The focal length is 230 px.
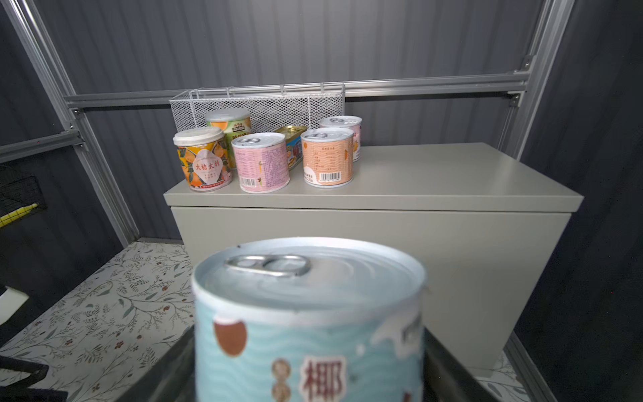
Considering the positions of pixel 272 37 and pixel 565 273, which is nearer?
pixel 565 273

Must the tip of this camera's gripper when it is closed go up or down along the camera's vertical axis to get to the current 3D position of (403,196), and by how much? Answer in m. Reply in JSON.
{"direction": "up", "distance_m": 0.049}

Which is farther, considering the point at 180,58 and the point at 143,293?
the point at 143,293

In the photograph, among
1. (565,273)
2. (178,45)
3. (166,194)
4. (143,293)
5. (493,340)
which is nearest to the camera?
(166,194)

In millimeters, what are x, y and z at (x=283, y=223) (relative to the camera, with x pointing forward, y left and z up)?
(327, 37, -38)

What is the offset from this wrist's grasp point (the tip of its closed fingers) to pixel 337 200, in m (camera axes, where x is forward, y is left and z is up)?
(0.204, -0.038, 0.044)

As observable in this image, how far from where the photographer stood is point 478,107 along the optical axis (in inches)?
20.38

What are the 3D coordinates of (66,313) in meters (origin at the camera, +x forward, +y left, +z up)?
(0.589, 0.634, -0.289)

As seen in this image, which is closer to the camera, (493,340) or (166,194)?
(166,194)

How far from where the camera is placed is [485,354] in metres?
0.39

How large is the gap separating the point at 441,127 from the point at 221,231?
1.772ft

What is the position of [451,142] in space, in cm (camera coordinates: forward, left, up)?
(55.9, -35.2, 12.3)

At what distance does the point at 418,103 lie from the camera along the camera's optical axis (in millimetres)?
534

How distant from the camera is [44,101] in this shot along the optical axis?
628mm

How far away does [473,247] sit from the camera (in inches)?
11.79

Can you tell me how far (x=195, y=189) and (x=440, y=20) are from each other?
21.98 inches

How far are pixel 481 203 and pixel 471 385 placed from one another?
10.74 inches

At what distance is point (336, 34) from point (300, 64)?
99mm

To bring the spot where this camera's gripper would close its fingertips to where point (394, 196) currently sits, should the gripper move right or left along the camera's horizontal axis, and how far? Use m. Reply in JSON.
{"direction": "right", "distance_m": 0.108}

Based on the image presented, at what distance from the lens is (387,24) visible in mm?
476

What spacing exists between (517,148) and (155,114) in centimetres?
94.0

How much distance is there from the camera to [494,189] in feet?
0.91

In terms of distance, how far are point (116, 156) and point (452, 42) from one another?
0.99 meters

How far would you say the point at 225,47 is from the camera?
1.799 ft

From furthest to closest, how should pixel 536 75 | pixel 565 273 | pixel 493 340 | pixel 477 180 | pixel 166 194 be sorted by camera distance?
pixel 536 75
pixel 565 273
pixel 493 340
pixel 166 194
pixel 477 180

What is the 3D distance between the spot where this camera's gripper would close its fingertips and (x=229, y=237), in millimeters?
289

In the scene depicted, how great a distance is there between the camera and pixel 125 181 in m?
0.79
